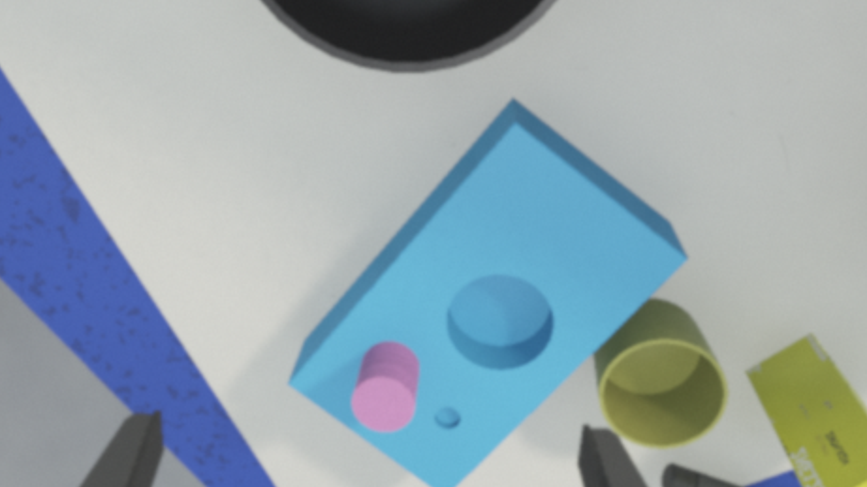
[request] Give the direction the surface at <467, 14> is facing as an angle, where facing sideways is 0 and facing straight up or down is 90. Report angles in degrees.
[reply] about 40°
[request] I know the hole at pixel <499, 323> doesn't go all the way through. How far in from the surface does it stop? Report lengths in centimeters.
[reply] about 1.6cm
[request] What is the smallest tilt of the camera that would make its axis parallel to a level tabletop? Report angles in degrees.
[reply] about 67°
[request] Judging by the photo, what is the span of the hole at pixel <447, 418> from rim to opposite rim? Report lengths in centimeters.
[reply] about 0.9cm
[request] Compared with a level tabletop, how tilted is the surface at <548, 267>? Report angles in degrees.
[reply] about 0°
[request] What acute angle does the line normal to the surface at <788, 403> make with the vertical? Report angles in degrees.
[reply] about 90°
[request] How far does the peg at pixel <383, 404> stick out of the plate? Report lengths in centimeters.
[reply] about 2.2cm
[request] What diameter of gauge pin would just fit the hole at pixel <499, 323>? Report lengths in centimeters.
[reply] about 3.5cm
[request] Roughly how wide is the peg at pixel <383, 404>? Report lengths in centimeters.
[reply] about 2.0cm
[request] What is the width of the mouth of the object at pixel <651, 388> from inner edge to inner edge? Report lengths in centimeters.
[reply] about 3.8cm
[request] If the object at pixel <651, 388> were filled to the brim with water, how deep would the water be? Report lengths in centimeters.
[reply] about 2.9cm
